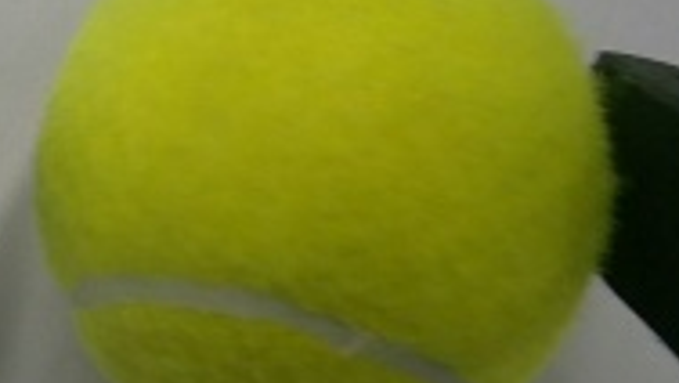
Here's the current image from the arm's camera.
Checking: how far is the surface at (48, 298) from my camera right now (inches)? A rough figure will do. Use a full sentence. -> The distance between the lens and the surface at (48, 298) is 5in.
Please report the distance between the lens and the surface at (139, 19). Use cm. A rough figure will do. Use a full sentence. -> Relative to the camera, the surface at (139, 19) sits at a depth of 7cm.
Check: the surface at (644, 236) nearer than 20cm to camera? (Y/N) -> Y
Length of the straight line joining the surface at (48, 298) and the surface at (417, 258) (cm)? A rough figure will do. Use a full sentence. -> The segment joining the surface at (48, 298) and the surface at (417, 258) has a length of 7cm.
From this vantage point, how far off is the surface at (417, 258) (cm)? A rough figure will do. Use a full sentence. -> From the viewpoint of this photo, the surface at (417, 258) is 7cm away.
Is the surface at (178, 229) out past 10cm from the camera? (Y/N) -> N
